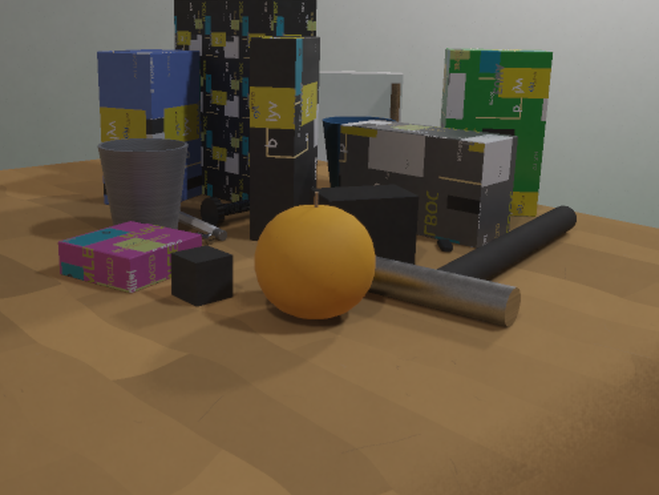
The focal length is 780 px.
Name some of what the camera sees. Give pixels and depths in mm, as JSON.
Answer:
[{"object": "box", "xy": [124, 254], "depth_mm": 554}, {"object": "cup", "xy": [144, 180], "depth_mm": 653}, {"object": "block", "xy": [202, 276], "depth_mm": 531}]

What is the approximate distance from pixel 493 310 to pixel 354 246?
0.333 ft

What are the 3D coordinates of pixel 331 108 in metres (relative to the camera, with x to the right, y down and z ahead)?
(0.006, -0.419, 2.338)

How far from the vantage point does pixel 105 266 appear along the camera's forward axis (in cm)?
56.1

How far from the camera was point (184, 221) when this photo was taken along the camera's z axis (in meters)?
0.738

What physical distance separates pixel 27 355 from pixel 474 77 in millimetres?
518

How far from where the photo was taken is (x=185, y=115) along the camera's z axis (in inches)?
32.28

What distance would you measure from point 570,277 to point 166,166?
1.127ft

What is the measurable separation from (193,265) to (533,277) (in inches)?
10.65

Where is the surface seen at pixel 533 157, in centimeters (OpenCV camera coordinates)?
(20.6, -9.1, 79.9)

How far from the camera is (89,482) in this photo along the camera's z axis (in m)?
0.329

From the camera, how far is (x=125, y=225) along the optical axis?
0.632 metres

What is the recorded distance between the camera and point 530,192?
0.809 m

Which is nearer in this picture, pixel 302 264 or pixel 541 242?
pixel 302 264

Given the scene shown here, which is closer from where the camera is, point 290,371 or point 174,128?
point 290,371

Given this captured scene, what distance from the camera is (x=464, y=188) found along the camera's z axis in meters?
0.690

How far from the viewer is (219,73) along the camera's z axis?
2.674 feet
